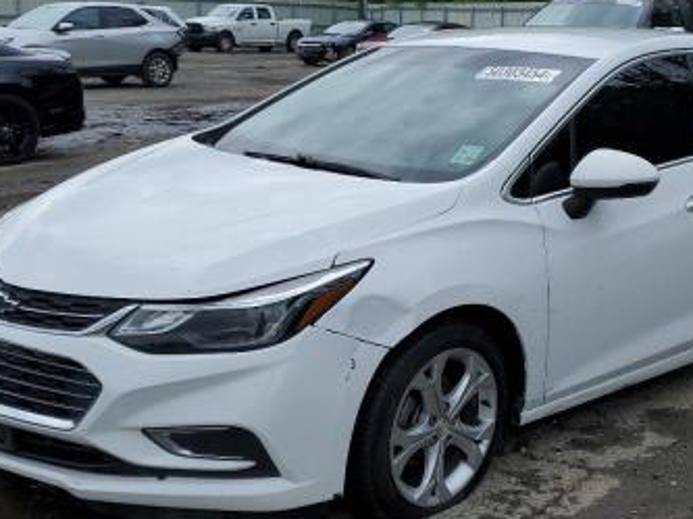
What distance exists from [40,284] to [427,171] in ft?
4.53

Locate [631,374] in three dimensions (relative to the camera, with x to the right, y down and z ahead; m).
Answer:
(1.15, 0.46, 4.37)

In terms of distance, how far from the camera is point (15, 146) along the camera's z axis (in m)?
11.7

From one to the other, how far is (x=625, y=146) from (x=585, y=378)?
94 cm

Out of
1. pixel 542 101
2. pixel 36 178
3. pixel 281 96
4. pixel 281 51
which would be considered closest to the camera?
pixel 542 101

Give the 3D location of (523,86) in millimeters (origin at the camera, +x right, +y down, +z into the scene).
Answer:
(700, -683, 4327)

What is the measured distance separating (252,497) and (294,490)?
13 cm

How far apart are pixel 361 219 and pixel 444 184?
0.41 metres

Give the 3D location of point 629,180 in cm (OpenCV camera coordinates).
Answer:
(101, -28, 386)

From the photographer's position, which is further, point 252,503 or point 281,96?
point 281,96

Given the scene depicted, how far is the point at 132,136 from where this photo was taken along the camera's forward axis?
14439 millimetres

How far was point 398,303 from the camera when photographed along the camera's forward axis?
11.3 ft

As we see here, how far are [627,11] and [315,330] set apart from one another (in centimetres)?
1113

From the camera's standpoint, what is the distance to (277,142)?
456 cm

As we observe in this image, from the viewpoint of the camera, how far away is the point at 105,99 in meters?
20.1

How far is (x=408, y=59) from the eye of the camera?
4886 mm

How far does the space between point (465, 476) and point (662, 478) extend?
82cm

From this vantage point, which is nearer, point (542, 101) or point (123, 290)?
point (123, 290)

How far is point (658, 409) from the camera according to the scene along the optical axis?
15.6 ft

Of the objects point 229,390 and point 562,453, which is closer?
point 229,390

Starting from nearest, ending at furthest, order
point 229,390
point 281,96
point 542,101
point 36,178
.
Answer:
point 229,390 < point 542,101 < point 281,96 < point 36,178

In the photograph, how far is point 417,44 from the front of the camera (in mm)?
5034

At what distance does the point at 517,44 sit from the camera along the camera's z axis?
471cm
